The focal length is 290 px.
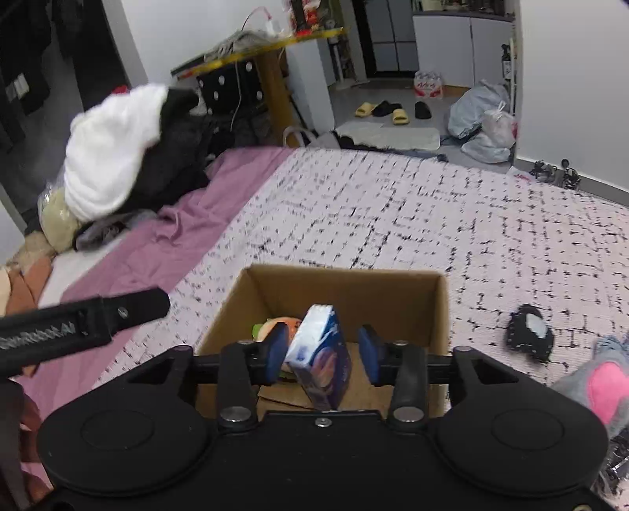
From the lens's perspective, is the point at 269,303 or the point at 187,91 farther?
the point at 187,91

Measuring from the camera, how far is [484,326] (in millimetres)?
248

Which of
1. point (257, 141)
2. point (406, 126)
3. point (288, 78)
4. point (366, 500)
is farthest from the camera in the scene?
point (406, 126)

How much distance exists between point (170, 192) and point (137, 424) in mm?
637

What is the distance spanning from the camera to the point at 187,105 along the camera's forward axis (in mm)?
532

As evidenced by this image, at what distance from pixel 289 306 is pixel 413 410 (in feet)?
0.65

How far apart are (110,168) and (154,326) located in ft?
1.32

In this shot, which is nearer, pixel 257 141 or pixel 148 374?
pixel 148 374

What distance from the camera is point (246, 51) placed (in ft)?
1.81

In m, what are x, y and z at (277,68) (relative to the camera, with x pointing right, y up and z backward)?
(-0.147, 0.619, -0.798)

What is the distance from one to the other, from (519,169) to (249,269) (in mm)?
1364

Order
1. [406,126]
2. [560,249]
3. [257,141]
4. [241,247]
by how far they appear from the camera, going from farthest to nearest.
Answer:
1. [406,126]
2. [257,141]
3. [241,247]
4. [560,249]

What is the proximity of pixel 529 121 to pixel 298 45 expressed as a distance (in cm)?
123.0

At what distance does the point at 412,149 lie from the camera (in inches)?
55.78

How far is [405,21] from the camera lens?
2.08 meters

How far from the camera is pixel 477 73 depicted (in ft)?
5.83

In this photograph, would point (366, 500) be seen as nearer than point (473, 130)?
Yes

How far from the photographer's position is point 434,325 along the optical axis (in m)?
0.19

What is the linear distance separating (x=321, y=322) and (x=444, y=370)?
0.12m

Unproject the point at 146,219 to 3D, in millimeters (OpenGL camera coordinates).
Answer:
(-385, 88, -552)

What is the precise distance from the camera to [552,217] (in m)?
0.32

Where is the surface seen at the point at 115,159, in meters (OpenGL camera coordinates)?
(-0.450, 0.217, -0.494)

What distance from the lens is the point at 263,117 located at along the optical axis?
1256mm
